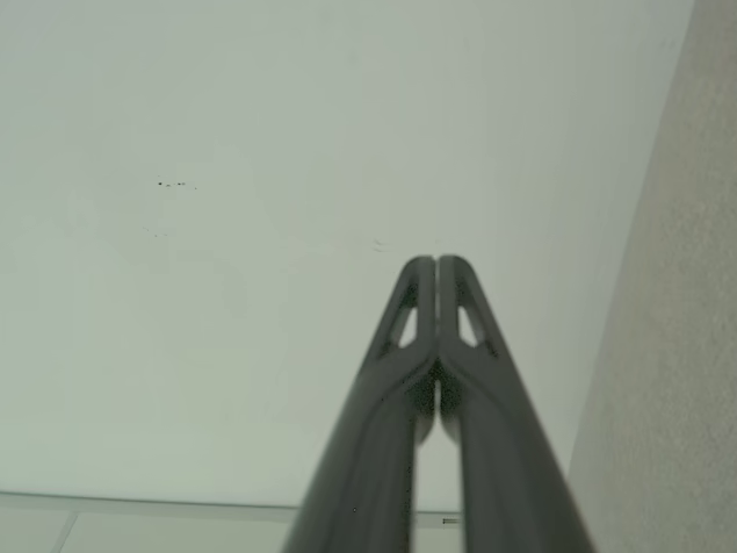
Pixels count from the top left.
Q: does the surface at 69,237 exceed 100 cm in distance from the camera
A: no
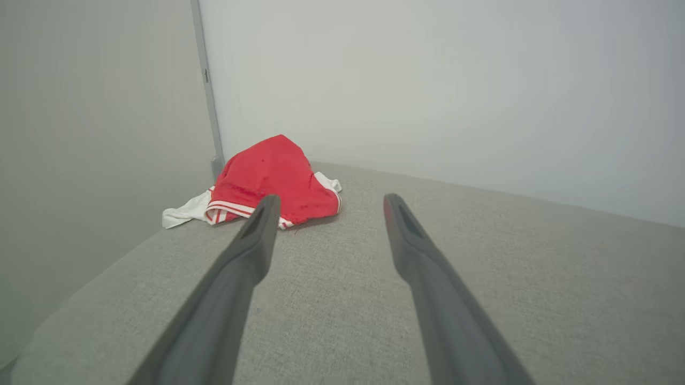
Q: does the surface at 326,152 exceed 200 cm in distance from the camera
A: no
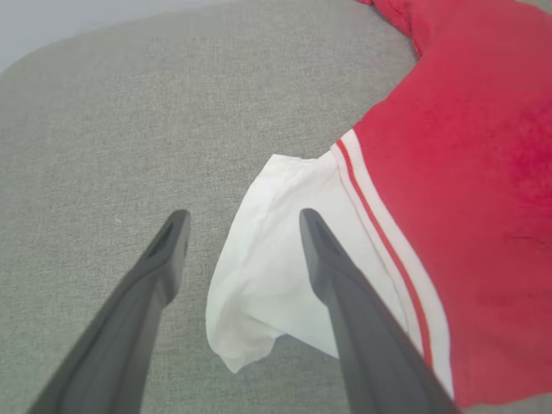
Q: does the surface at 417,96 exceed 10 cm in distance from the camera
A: yes
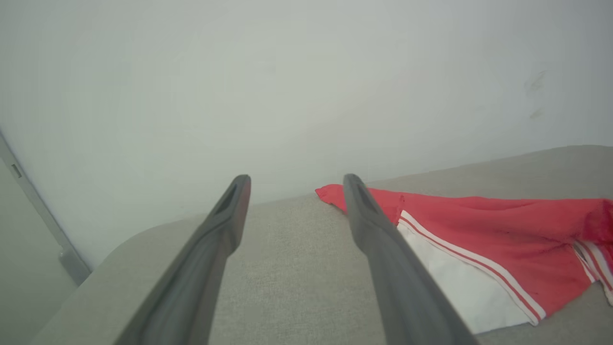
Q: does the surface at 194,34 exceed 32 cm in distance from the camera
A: yes
